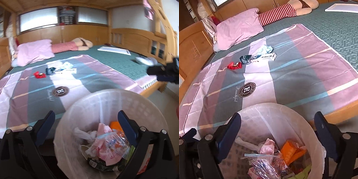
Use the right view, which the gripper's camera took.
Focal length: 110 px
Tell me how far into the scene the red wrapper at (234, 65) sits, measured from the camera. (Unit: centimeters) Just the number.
61.1

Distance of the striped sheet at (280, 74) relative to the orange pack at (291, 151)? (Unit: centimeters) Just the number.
27.7

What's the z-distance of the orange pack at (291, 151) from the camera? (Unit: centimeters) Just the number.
24.8

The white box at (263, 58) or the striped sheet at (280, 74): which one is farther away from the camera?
white box

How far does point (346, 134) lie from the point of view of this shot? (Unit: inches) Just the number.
2.8

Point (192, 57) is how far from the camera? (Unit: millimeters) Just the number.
857

